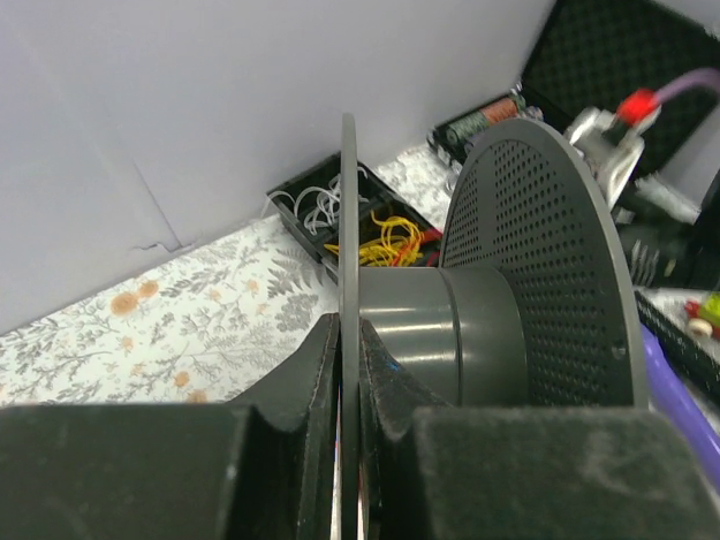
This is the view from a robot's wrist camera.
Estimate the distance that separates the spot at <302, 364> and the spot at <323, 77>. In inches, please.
23.5
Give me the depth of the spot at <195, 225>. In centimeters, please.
70.2
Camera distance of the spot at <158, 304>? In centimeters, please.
67.1
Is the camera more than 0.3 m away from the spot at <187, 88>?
yes
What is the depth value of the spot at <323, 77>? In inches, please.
24.5
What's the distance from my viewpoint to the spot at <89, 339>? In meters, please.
0.643
